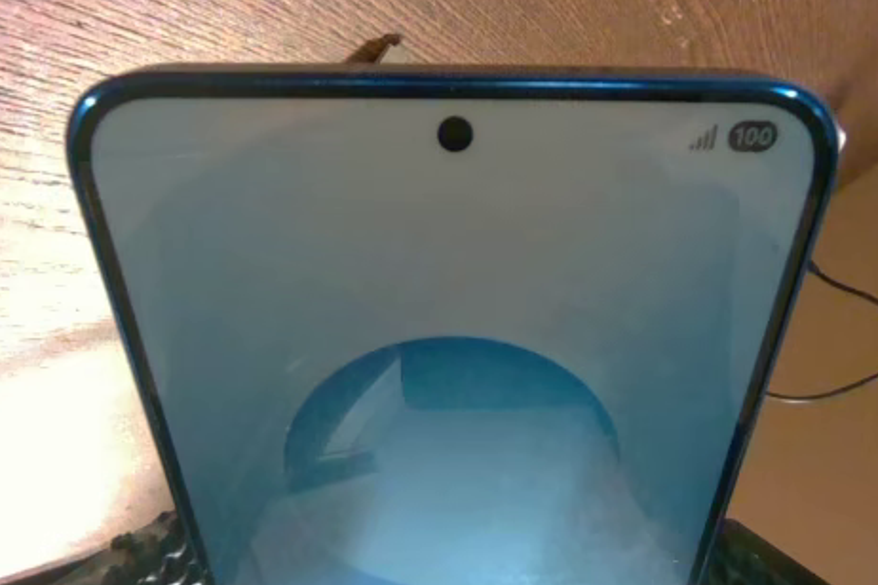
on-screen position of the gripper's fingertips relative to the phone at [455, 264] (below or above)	Below.
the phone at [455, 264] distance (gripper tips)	50 millimetres.
